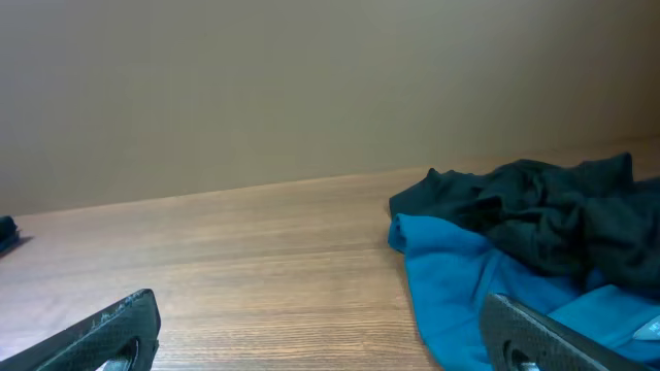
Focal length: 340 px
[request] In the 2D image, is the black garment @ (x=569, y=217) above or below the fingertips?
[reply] above
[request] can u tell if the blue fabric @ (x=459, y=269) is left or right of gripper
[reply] right
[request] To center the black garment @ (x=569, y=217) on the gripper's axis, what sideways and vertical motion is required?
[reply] right: 21.1 centimetres, down: 7.5 centimetres
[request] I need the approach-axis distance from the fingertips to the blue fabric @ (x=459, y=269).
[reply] 19.3 centimetres
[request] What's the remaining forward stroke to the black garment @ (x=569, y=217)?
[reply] 18.1 centimetres
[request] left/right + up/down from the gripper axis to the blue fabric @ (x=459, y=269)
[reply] right: 12.9 centimetres, down: 14.1 centimetres
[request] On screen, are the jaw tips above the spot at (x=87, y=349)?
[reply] yes
